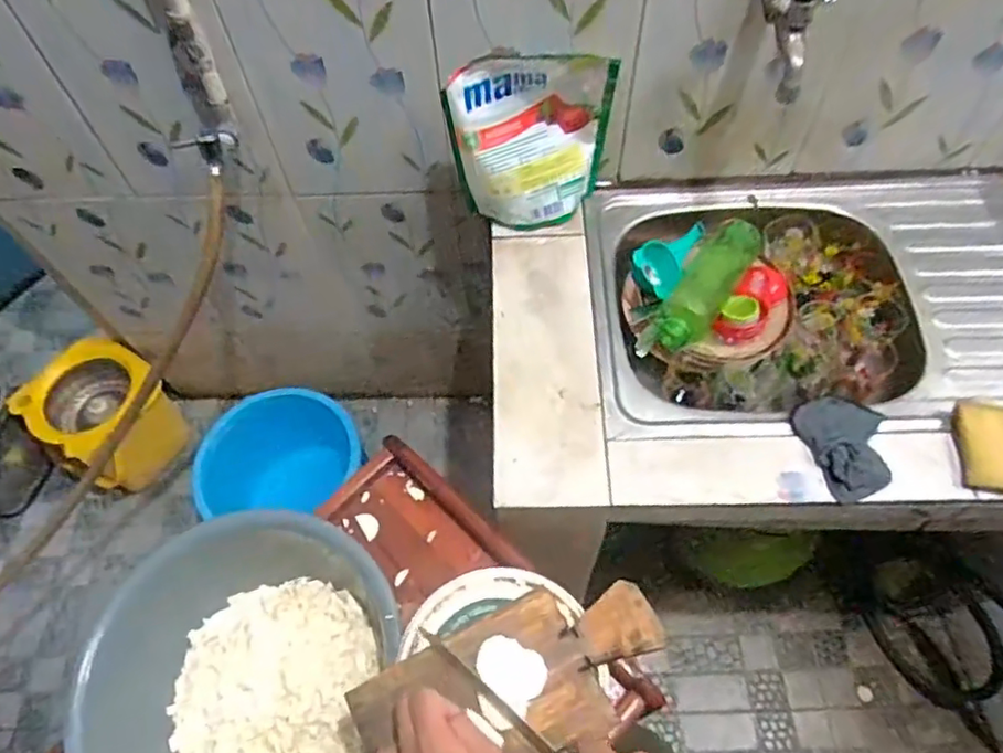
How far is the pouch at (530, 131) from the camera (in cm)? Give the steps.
Opposite edges: (440, 94), (614, 94)
Real span ≈ 22.6 cm
Span in the image = 614 - 440 = 174 px
Focal length ≈ 670 px
Distance from the camera = focal length * real span / span in the image = 670 * 22.6 / 174 = 87.0 cm
